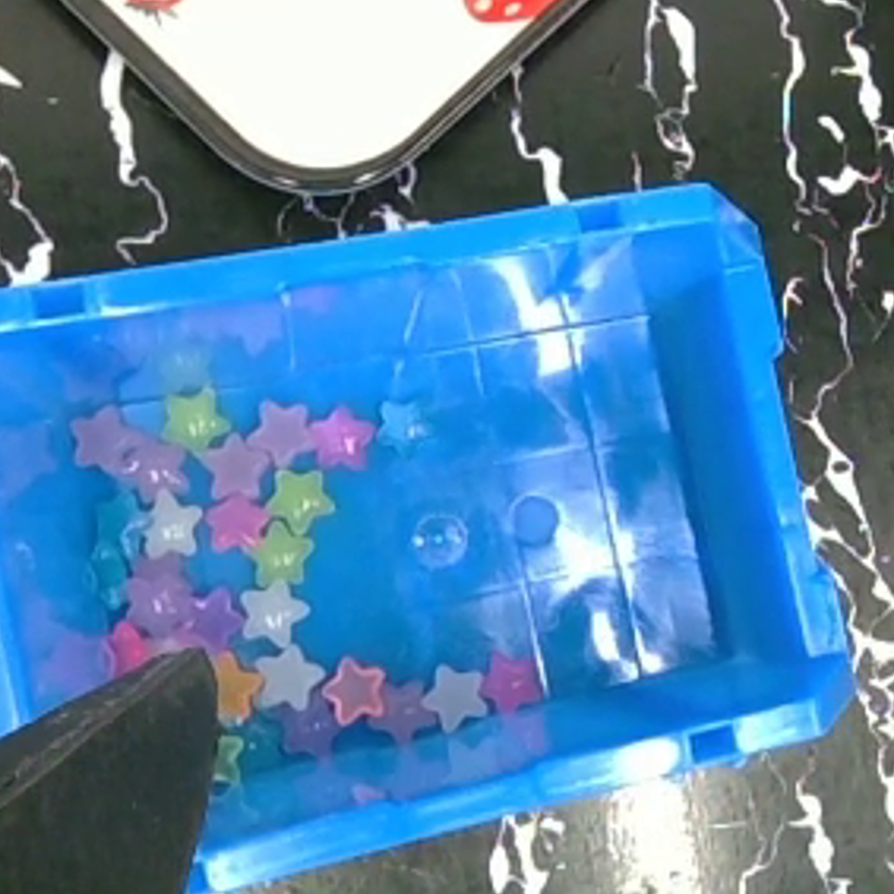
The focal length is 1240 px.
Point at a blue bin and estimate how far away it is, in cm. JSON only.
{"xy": [548, 459], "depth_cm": 42.8}
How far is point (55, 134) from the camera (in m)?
0.400
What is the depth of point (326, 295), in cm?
32.3
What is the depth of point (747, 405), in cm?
39.0
